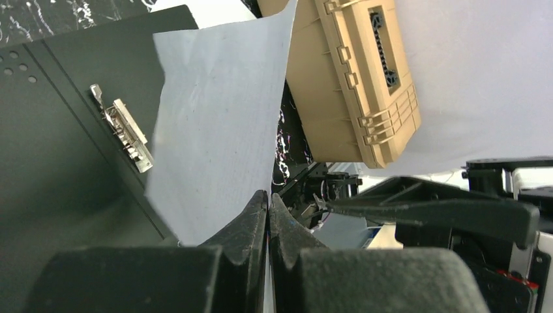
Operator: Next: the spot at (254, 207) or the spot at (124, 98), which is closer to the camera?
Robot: the spot at (254, 207)
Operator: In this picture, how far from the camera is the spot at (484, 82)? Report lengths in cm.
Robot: 60.7 cm
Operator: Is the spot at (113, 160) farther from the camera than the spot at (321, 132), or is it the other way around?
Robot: the spot at (321, 132)
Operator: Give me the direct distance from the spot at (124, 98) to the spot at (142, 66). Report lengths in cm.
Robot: 5.9 cm
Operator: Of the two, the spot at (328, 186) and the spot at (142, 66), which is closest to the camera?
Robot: the spot at (142, 66)
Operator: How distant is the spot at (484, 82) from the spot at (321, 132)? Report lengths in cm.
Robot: 36.7 cm
